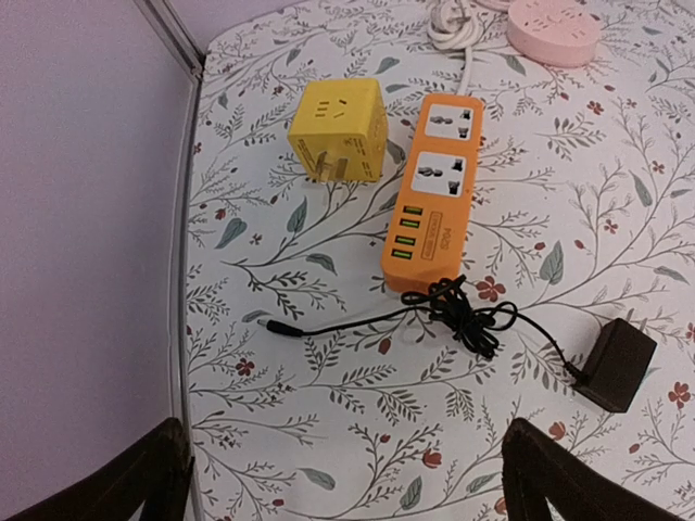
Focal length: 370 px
1. If the screen darkens row by row starting at the top, which of the yellow plastic cube adapter located at (339, 130) or the orange rectangular power strip located at (426, 238) goes dark first? Answer in JSON.
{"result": "the yellow plastic cube adapter"}
2. After applying np.flipud to the image, which would appear lower, the yellow plastic cube adapter located at (339, 130) or the orange rectangular power strip located at (426, 238)? Answer in JSON.
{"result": "the yellow plastic cube adapter"}
